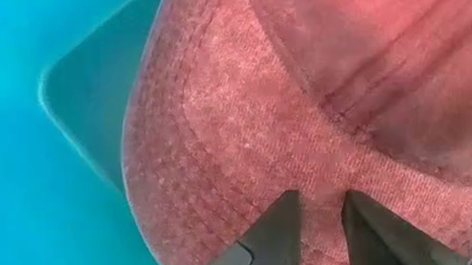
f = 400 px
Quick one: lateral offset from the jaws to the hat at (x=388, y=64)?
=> That's 1.2 centimetres to the right.
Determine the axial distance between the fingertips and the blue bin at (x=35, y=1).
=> The blue bin at (x=35, y=1) is 5.7 centimetres ahead.
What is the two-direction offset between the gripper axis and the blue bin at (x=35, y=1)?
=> You'd move 10.6 centimetres to the left and 5.6 centimetres up.
